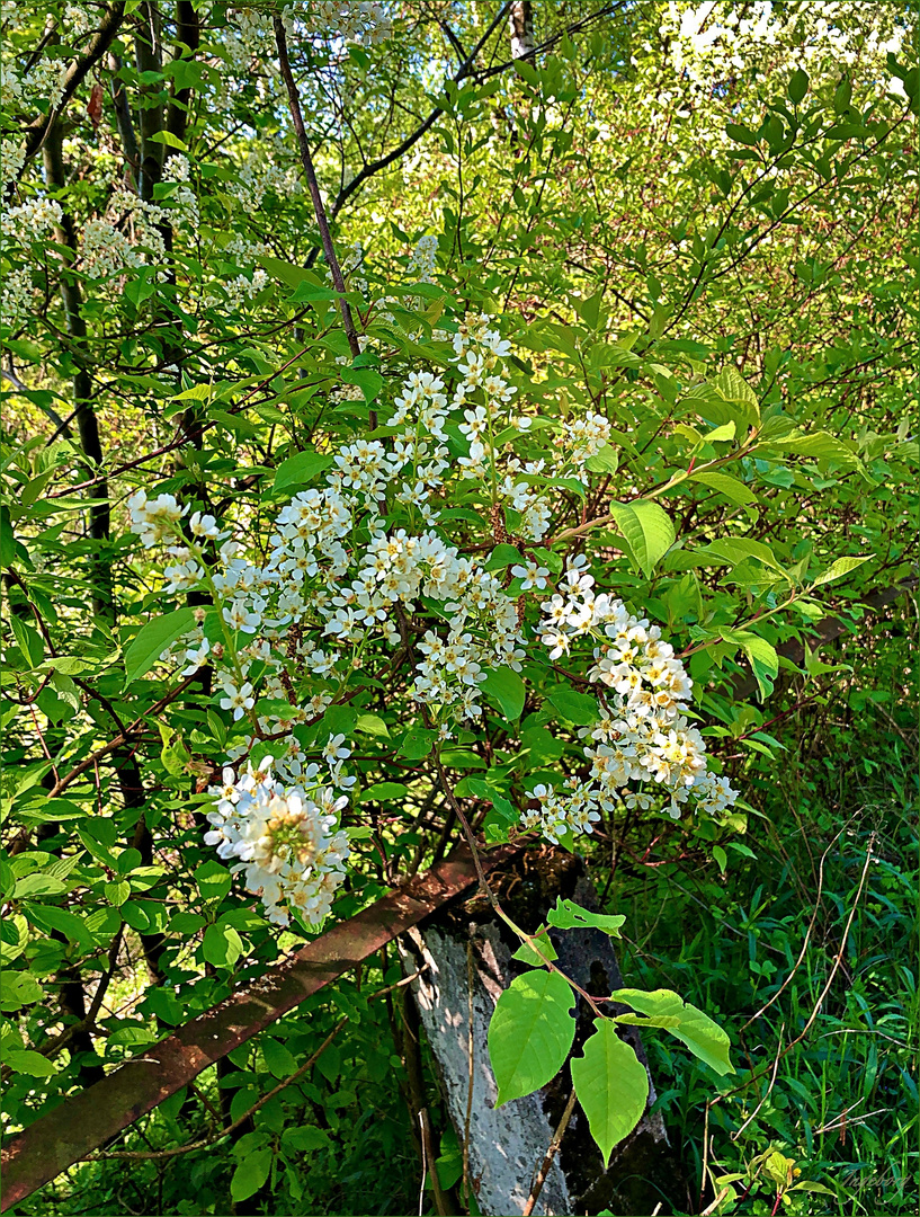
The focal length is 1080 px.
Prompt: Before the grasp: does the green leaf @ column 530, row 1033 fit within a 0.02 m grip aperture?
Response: No

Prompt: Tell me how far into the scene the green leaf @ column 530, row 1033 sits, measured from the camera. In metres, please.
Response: 0.60 m

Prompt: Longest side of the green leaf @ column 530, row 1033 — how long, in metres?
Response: 0.08 m

